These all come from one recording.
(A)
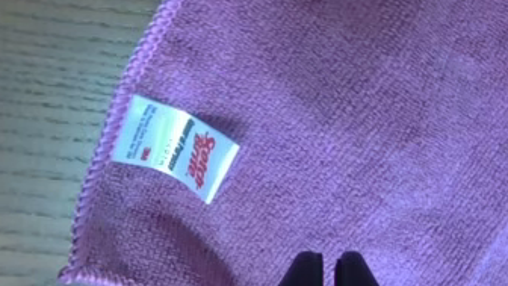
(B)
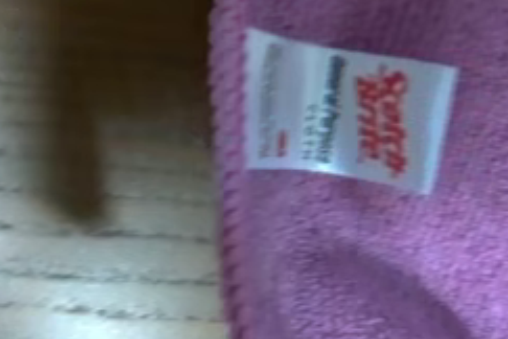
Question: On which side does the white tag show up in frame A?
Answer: left

